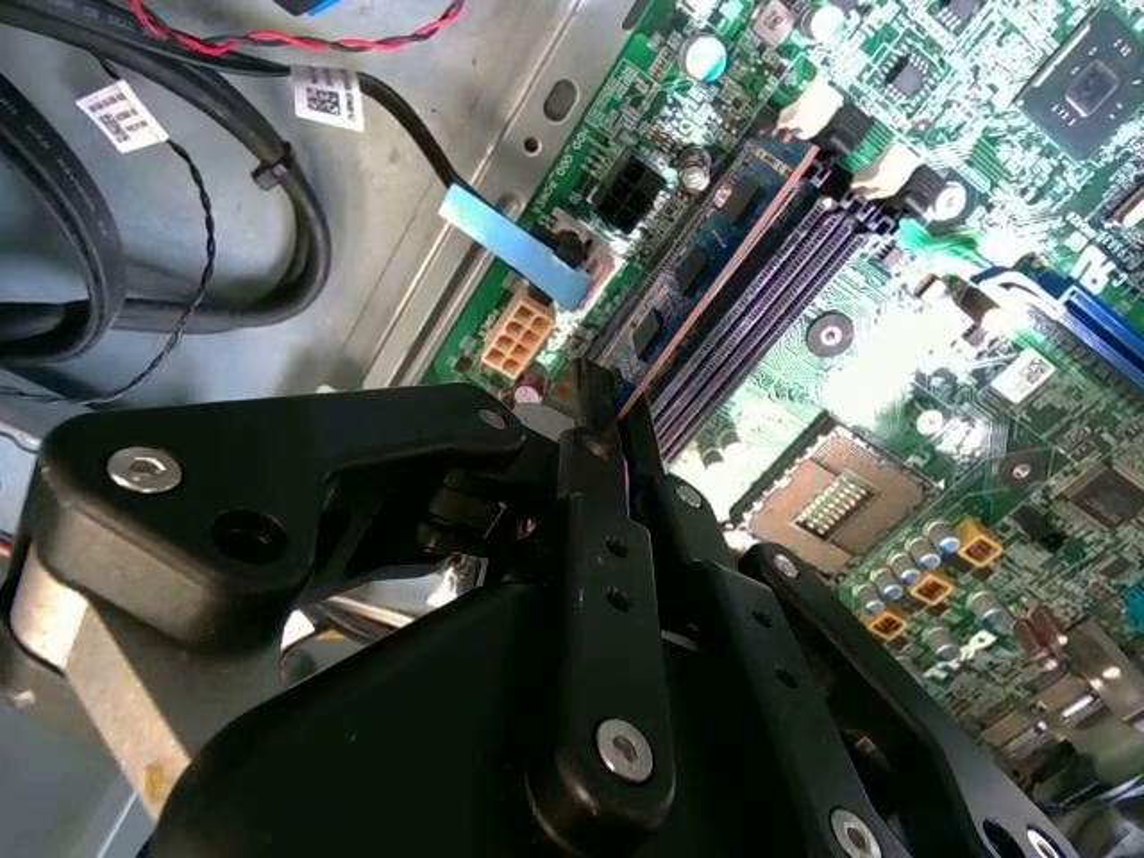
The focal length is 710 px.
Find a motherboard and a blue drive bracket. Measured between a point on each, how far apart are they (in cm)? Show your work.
Motherboard: at (848, 222), depth ≈ 15.8 cm
Blue drive bracket: at (526, 254), depth ≈ 14.9 cm
Difference across the image ≈ 7.2 cm
Depth difference = 15.8 - 14.9 = 0.9 cm
Distance = √(difference across the image² + depth difference²) = √(7.2² + 0.9²) = 7.3 cm
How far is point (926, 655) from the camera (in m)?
0.239
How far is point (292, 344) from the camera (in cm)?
19.4
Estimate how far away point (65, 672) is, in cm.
6.7
